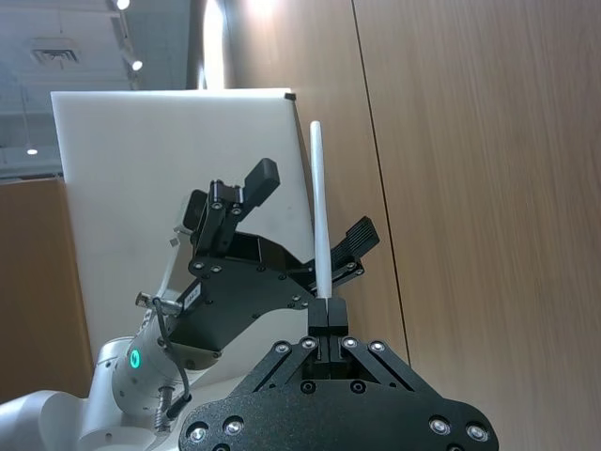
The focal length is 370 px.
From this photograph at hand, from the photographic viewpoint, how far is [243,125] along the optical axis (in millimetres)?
893

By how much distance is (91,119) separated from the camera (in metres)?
0.79

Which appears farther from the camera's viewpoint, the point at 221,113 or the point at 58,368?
the point at 221,113

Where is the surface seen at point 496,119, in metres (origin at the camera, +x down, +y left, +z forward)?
(-0.112, -0.206, 0.389)

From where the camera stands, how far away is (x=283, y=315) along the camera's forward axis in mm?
908

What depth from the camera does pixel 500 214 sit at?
0.40 metres

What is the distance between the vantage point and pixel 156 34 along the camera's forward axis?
9.955ft

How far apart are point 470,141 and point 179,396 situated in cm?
39.5

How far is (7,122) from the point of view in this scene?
3385 mm

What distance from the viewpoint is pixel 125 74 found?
330.2 centimetres

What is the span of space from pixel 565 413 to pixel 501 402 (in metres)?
0.08

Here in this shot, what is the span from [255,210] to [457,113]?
55.4 centimetres

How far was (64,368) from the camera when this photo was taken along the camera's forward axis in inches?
28.93

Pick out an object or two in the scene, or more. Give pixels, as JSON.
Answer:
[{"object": "straw", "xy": [319, 216]}]

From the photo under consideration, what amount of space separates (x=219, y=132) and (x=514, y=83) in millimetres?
657

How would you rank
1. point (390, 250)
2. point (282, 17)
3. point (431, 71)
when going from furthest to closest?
point (282, 17) → point (390, 250) → point (431, 71)

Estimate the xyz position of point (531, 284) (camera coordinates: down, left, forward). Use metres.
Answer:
(0.061, -0.237, 0.379)

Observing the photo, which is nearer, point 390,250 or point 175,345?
point 175,345
